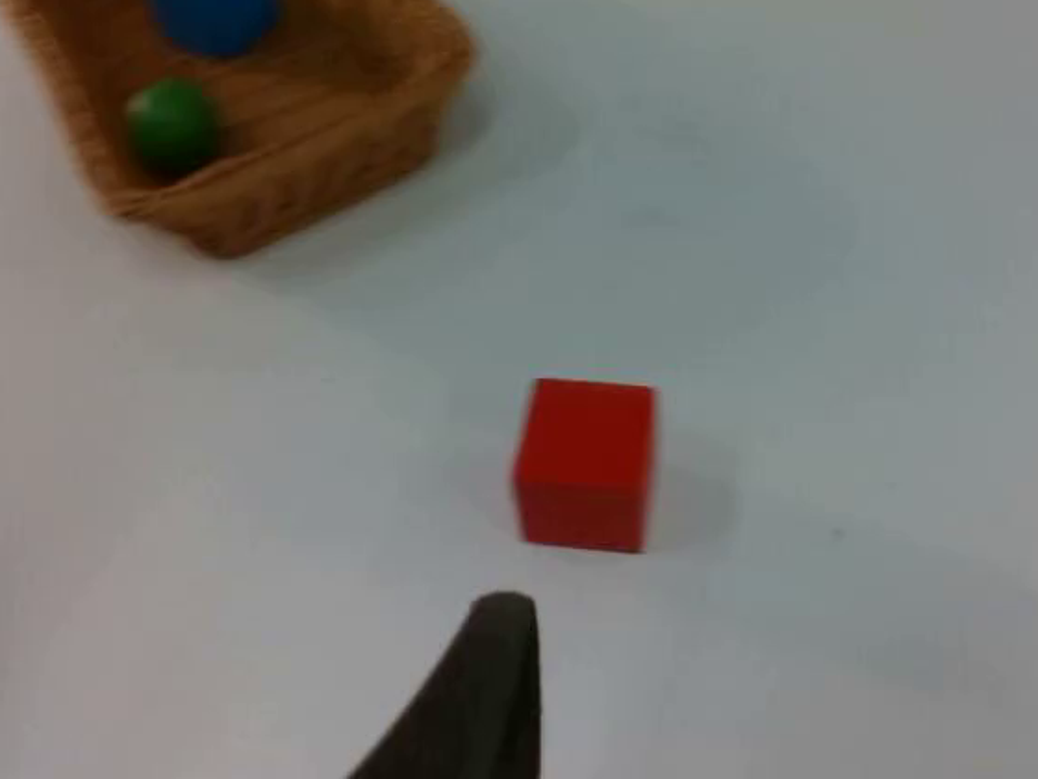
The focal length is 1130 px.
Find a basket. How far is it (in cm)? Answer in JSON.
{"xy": [321, 153], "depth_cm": 52.6}
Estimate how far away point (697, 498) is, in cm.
46.1
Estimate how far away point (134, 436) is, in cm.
49.9
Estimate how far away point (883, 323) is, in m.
0.515
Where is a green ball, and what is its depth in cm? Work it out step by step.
Location: (173, 125)
Opposite edges: (134, 147), (214, 107)
Apparent size = √((214 − 134)² + (147 − 107)²) = 89 px
Physical size ≈ 4.4 cm
Distance = focal length × physical size / apparent size = 1130 × 4.4 / 89 = 55.9 cm
